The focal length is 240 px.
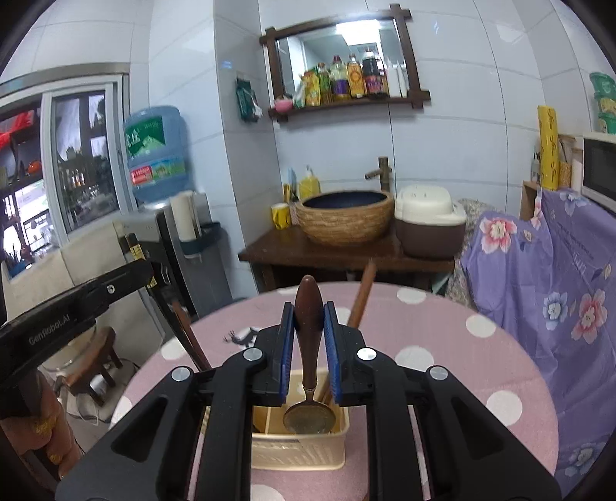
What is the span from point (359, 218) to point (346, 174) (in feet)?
1.461

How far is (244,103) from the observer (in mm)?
828

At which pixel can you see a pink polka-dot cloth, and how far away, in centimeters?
(442, 347), 36.1 centimeters

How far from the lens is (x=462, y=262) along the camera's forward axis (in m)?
0.625

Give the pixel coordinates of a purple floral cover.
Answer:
[558, 289]

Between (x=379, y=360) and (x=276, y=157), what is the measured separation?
1.231 m

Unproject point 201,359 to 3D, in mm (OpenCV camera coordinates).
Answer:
(-103, 106, 193)

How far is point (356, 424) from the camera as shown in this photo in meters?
0.265

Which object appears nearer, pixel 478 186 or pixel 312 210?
pixel 312 210

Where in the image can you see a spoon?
(308,385)

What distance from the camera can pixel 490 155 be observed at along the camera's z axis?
80.1 centimetres

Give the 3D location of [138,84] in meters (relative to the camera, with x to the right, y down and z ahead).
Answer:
(-0.879, -0.848, 0.750)

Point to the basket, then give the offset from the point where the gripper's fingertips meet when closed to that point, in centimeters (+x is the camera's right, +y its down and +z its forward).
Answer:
(300, 451), offset (-0.8, 14.9, 2.9)

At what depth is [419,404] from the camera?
0.062 meters

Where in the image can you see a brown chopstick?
(362, 292)

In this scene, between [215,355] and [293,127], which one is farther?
[293,127]

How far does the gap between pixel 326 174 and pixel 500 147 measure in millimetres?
904

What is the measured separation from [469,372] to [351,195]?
857 mm

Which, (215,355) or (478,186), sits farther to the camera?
(478,186)

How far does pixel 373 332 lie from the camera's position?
439mm

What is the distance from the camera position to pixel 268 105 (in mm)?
1064

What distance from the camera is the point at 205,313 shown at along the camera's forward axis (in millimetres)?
969
